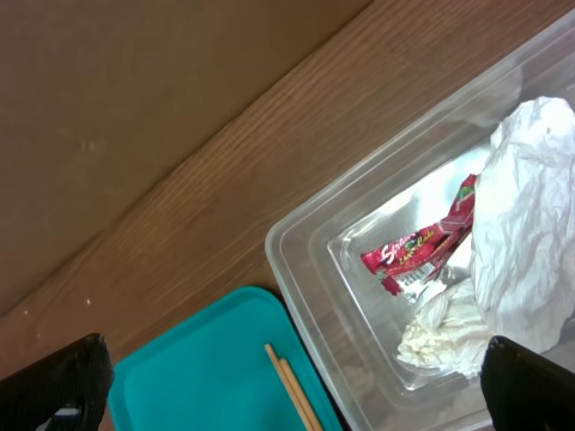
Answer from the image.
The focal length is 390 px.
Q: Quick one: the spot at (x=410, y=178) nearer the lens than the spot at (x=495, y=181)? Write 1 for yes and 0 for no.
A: 0
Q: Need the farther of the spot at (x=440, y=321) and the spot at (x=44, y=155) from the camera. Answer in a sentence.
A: Given the spot at (x=440, y=321) and the spot at (x=44, y=155), the farther one from the lens is the spot at (x=44, y=155).
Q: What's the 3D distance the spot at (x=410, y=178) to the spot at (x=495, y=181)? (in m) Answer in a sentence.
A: In the real scene, the spot at (x=410, y=178) and the spot at (x=495, y=181) are separated by 0.086 meters, point to point.
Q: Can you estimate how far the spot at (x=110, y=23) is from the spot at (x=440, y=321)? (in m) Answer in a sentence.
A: The 3D distance between the spot at (x=440, y=321) and the spot at (x=110, y=23) comes to 0.352 meters.
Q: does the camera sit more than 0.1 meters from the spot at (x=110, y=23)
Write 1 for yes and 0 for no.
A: 1
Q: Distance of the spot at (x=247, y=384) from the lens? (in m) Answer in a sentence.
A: Seen from the camera, the spot at (x=247, y=384) lies at a depth of 0.434 meters.
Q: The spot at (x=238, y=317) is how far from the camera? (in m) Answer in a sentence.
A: The spot at (x=238, y=317) lies at roughly 0.446 meters from the camera.
